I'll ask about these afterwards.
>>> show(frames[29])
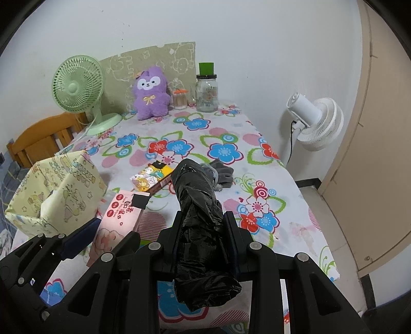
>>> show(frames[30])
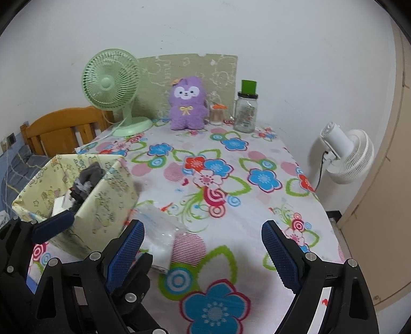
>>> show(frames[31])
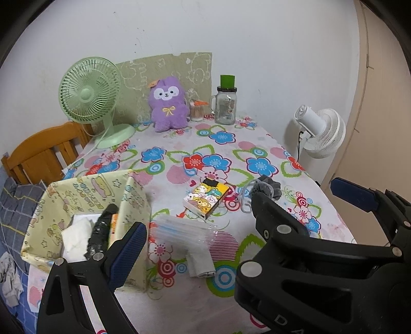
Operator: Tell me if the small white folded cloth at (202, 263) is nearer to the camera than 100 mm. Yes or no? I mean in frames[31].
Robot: No
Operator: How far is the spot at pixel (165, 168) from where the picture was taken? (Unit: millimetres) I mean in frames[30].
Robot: Approximately 379 mm
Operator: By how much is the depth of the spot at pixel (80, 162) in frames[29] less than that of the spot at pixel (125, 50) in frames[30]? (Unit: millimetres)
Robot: 310 mm
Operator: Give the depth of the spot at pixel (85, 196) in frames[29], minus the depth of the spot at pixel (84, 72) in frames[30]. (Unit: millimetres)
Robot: -158 mm
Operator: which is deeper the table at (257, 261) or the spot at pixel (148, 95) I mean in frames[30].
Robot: The spot at pixel (148, 95)
